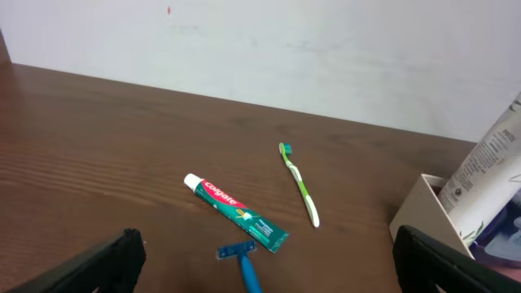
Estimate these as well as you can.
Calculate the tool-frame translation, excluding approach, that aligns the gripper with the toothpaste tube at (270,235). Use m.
Right: 0.009 metres; down: 0.144 metres
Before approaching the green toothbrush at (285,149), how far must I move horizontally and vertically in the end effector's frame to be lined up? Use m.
Right: 0.038 metres; down: 0.129 metres
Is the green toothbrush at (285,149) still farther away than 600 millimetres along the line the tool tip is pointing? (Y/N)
N
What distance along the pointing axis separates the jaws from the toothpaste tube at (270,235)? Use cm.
14.8 centimetres
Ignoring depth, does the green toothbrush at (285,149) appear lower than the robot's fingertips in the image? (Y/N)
N
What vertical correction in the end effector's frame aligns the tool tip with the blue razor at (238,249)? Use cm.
Down: 14.9 centimetres
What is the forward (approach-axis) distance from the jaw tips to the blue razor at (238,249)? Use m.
0.133 metres
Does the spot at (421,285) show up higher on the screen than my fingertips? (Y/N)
N
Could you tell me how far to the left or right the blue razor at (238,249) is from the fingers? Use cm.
Left: 2.6 centimetres
